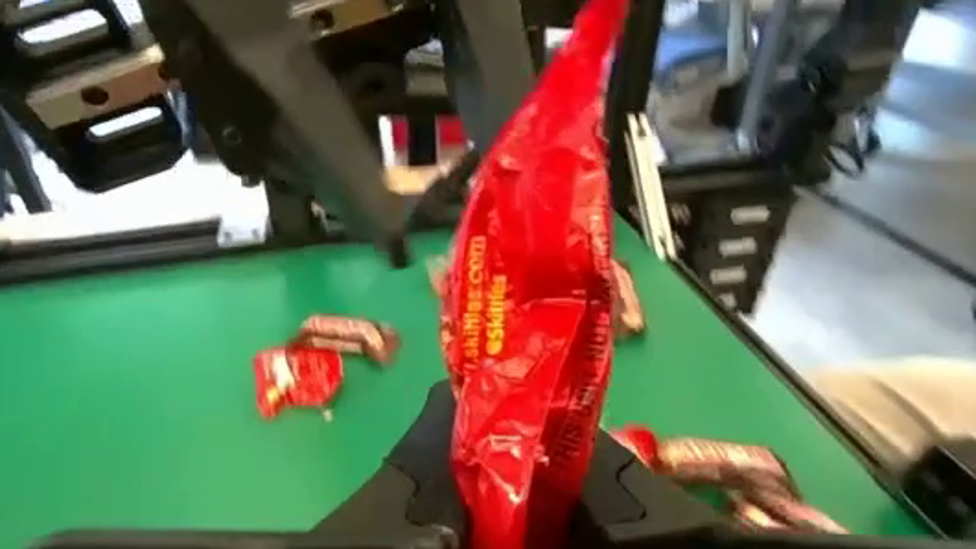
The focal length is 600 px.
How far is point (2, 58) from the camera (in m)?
0.137
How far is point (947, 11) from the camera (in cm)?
219.0
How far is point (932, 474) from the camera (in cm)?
33.8
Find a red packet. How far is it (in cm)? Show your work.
Position in the image: (523, 325)
Endpoints: (445, 299), (612, 309)
Size in the image = sqrt((612 - 445)**2 + (309 - 299)**2) = 167 px
Real size ~ 2.1 cm
Depth = focal length * real size / size in the image = 600 * 2.1 / 167 = 7.5 cm
